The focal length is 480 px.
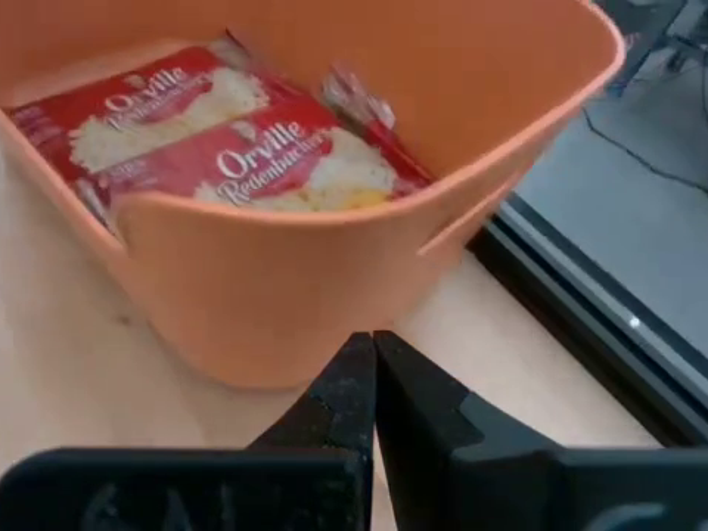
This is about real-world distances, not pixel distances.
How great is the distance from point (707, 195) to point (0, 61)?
222.3 centimetres

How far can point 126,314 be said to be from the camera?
19.2 centimetres

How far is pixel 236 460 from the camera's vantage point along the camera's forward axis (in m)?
0.034

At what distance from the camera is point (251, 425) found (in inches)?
6.90

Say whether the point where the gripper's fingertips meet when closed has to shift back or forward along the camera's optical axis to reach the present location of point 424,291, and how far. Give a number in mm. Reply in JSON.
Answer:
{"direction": "forward", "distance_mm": 100}

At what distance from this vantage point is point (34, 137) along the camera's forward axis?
22.8cm

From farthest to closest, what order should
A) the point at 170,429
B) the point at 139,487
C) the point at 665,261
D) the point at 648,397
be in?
the point at 665,261 → the point at 648,397 → the point at 170,429 → the point at 139,487

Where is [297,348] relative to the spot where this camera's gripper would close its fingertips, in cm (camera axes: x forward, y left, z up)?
(4.5, 2.2, -0.8)

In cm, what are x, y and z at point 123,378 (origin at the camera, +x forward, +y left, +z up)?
(17.5, 8.8, -4.3)

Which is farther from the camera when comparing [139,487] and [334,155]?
[334,155]

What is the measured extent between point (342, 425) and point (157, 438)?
130 millimetres

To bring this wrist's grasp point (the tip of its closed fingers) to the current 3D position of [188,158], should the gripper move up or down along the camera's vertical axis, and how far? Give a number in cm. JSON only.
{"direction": "up", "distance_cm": 7.2}

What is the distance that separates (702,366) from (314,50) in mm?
1429

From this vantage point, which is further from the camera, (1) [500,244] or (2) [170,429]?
(1) [500,244]

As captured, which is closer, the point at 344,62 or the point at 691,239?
the point at 344,62

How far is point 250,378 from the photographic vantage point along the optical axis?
0.561 feet

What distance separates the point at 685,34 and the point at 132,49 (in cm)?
263.5

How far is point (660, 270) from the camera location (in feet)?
5.051

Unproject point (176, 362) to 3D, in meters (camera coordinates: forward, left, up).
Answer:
(0.184, 0.071, -0.038)

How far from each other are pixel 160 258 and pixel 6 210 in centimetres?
14.8

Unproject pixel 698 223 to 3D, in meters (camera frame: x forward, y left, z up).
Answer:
(1.746, -1.204, 0.148)

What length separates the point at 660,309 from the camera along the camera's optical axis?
142.6cm

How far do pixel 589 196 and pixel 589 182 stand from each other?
3.67 inches

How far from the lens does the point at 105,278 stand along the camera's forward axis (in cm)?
20.0

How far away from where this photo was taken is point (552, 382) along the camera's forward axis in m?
0.215

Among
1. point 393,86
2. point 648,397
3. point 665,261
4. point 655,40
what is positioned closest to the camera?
point 648,397

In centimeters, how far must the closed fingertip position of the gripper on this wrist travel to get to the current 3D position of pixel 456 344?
11.7
